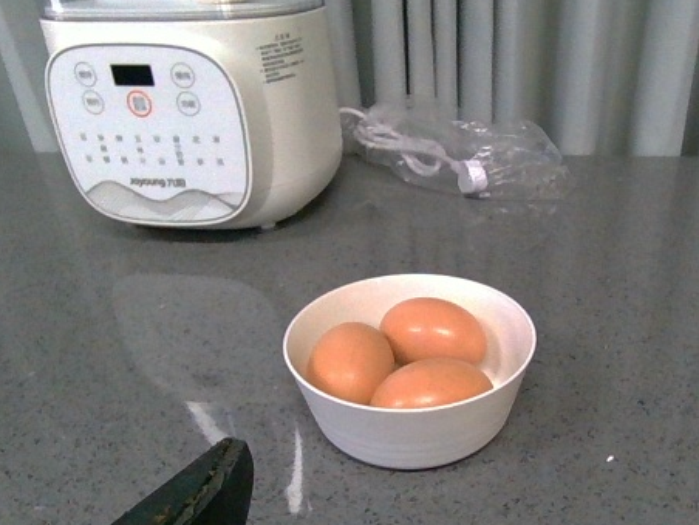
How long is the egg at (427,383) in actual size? 0.050 metres
